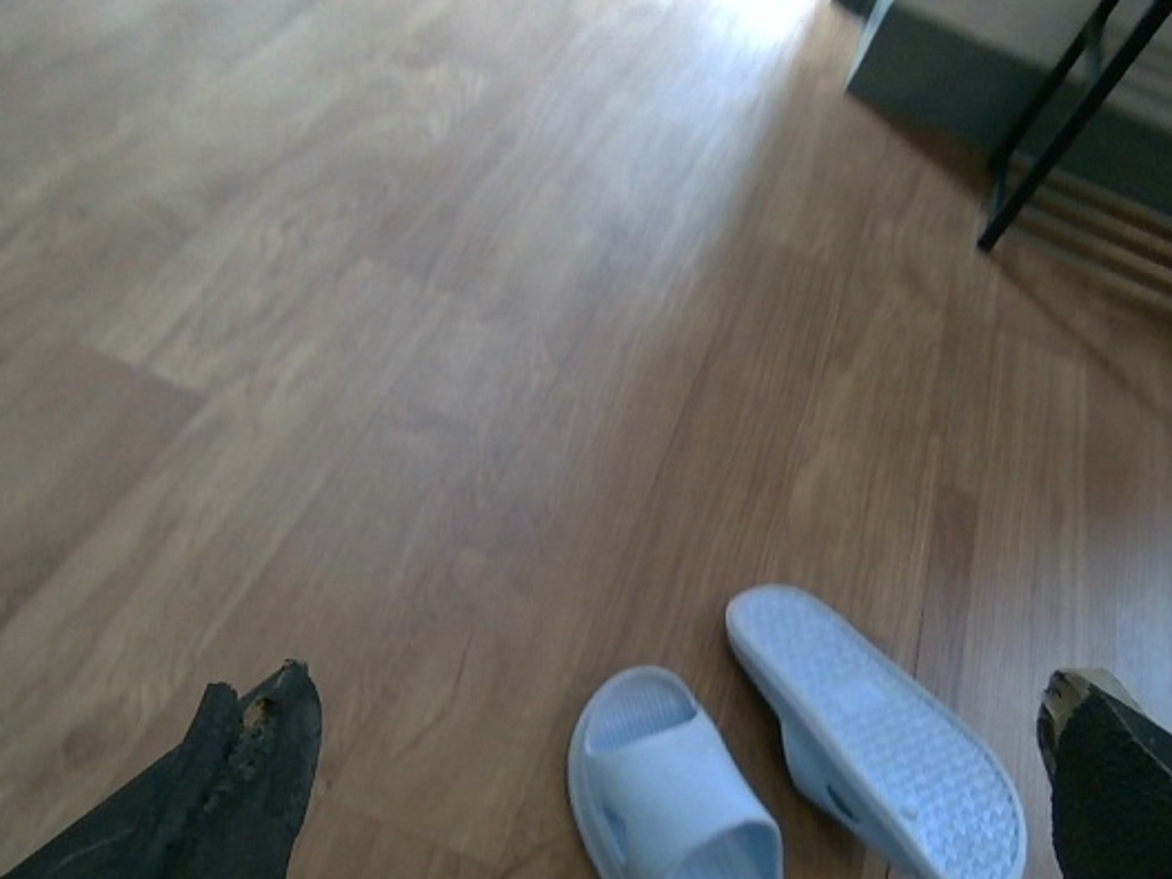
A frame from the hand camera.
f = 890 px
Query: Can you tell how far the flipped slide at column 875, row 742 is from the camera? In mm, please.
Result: 502 mm
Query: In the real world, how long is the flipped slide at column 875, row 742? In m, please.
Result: 0.219 m
